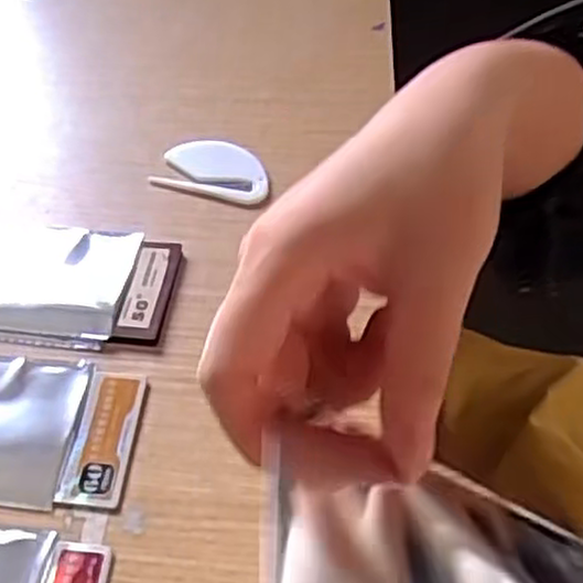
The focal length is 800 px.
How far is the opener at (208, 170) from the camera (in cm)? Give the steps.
Opposite edges: (163, 156), (270, 183)
True size ≈ 6.7 cm
Size in the image = √((270 − 163)² + (183 − 156)²) = 110 px
Depth = focal length × true size / size in the image = 800 × 6.7 / 110 = 48.7 cm
